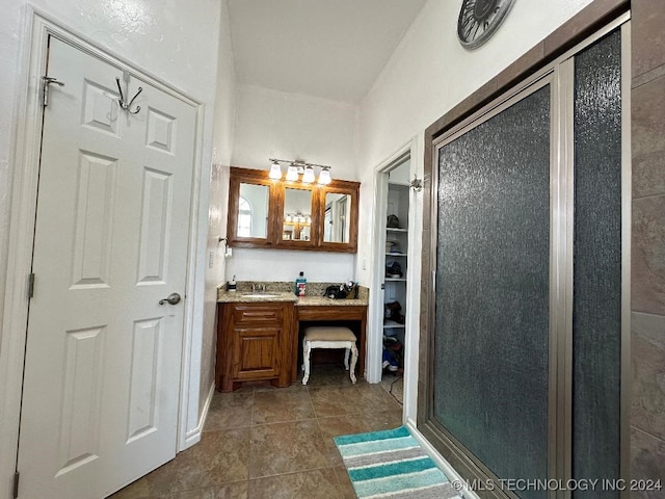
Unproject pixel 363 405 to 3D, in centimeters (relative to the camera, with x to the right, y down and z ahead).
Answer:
(25, 126, 218)

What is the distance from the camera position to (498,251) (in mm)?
1271

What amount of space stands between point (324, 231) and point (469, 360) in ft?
6.47

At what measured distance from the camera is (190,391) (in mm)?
1639

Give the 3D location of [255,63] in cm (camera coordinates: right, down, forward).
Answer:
(-75, -181, 263)

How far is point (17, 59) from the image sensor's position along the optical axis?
40.6 inches

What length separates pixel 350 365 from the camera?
265 centimetres

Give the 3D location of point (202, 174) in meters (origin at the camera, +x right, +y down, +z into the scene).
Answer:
(-0.80, -0.46, 1.66)

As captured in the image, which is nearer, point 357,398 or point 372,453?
point 372,453

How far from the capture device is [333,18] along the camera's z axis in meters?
2.07

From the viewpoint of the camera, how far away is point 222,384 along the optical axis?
2.30m

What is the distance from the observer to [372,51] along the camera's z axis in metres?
2.38

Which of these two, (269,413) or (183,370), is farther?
(269,413)

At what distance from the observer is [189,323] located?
1605mm

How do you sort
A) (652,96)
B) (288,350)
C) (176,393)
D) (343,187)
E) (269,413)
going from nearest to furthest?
(652,96) < (176,393) < (269,413) < (288,350) < (343,187)

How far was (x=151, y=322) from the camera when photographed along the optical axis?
4.74 ft

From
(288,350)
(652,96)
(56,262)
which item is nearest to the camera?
(652,96)

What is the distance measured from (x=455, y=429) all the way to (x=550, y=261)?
1055 mm

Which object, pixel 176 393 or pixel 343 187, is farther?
pixel 343 187

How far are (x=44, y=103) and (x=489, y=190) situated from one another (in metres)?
1.98

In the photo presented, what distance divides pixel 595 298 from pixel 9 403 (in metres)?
2.18

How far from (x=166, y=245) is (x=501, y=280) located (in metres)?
1.72

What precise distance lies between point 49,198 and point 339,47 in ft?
7.69
